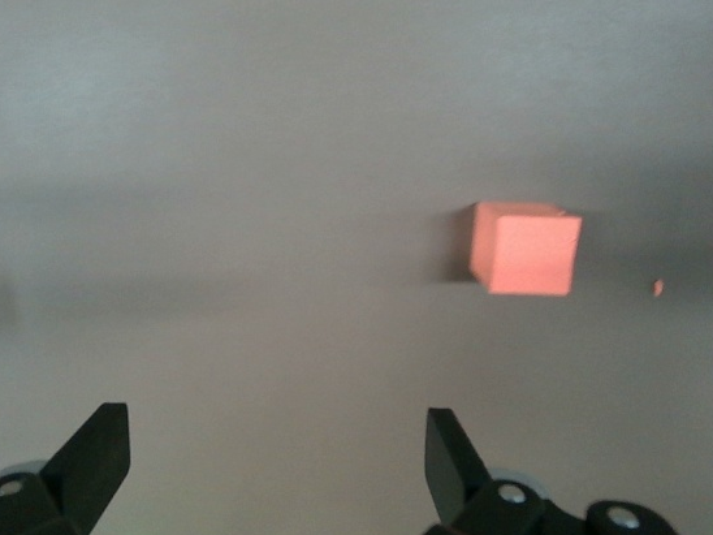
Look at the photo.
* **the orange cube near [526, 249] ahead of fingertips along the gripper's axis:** 209 millimetres
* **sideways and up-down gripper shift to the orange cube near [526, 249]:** right: 169 millimetres, then up: 41 millimetres
